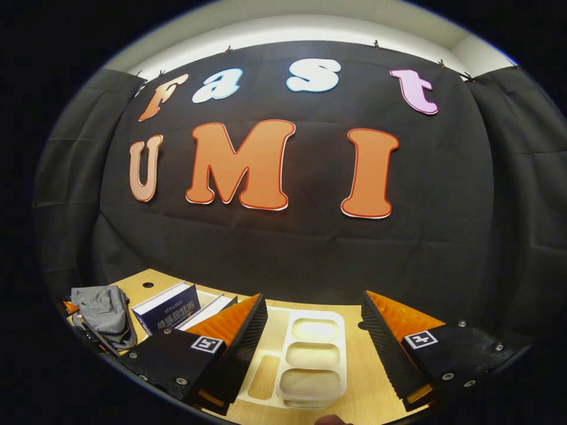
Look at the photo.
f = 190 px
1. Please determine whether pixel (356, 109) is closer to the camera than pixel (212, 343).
no
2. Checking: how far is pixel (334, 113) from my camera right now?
48.5 cm
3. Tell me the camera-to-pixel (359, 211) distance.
51.1 cm
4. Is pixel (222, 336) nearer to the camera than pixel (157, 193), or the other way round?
pixel (222, 336)
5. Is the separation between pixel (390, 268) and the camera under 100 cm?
yes
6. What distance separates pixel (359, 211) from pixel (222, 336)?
50.7 cm
